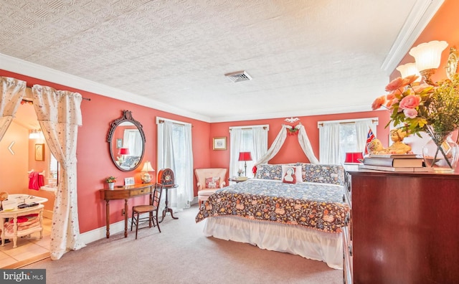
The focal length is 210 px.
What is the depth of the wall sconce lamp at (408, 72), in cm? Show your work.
Edges: (396, 67), (420, 81)
Real span: about 17.9 cm
Span in pixels = sqrt((420 - 396)^2 + (81 - 67)^2) = 28 px
Depth = focal length * real span / span in pixels = 210 * 17.9 / 28 = 134.2 cm
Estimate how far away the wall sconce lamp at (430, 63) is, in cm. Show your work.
Edges: (429, 41), (429, 81)
Real span: about 22.0 cm
Span in pixels = 81 - 41 = 40 px
Depth = focal length * real span / span in pixels = 210 * 22.0 / 40 = 115.5 cm
